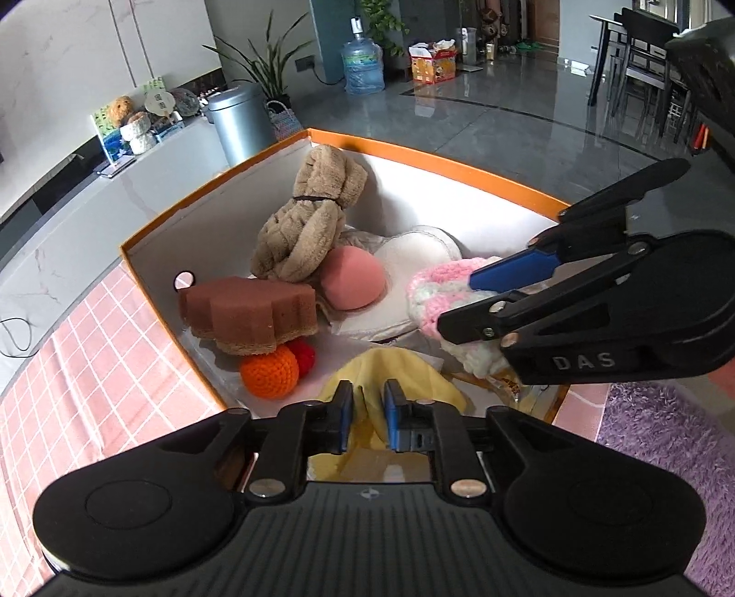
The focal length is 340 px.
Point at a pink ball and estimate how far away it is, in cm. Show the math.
Pixel: (350, 276)
Endpoints: (343, 246), (360, 307)
Span in the image = sqrt((360 - 343)**2 + (307 - 246)**2) = 63 px
True span ~ 4.8 cm
Depth = focal length * true span / span in the image = 340 * 4.8 / 63 = 25.9 cm
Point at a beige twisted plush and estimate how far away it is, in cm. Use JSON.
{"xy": [297, 237], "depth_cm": 24.1}
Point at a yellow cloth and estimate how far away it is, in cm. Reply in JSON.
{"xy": [368, 372], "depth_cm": 13.8}
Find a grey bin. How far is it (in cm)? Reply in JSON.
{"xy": [238, 115], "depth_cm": 114.7}
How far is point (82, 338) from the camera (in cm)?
29.3
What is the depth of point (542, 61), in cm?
292.2
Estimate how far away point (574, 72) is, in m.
2.64
